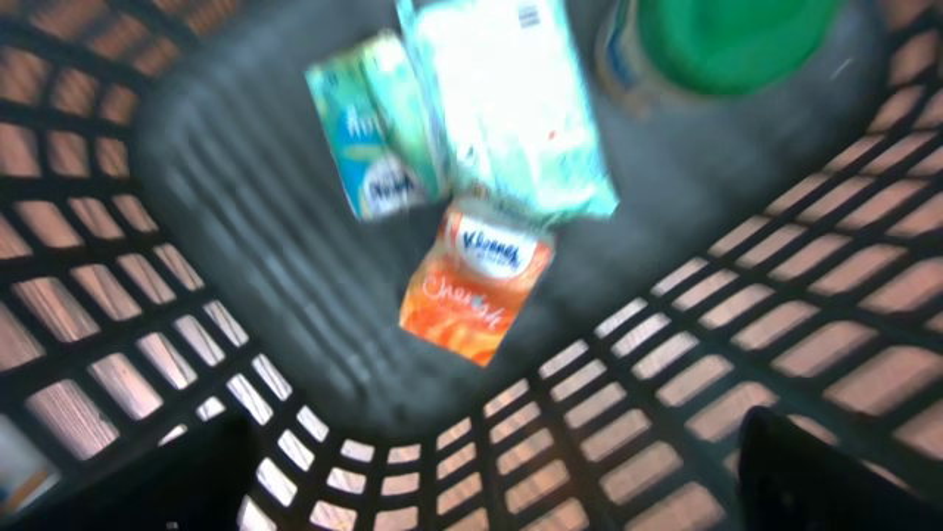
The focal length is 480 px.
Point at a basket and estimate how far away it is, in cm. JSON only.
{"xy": [781, 316], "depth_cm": 18.0}
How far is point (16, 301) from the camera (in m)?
0.155
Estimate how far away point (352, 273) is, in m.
0.264
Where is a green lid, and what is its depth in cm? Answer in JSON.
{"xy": [725, 44], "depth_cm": 17.0}
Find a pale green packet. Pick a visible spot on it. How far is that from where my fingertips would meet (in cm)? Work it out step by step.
Where the fingertips would meet: at (469, 436), depth: about 9.5 cm
Pale green packet: at (361, 83), depth: about 22.1 cm
Ahead = object depth - fingertip depth = 22.1 - 9.5 = 12.6 cm
Right of the fingertips: about -5.1 cm
Down from the fingertips: about -11.9 cm
Distance = sqrt(ahead^2 + right^2 + down^2) = sqrt(12.6^2 + (-5.1)^2 + (-11.9)^2) = 18.1 cm
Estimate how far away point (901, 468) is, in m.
0.114
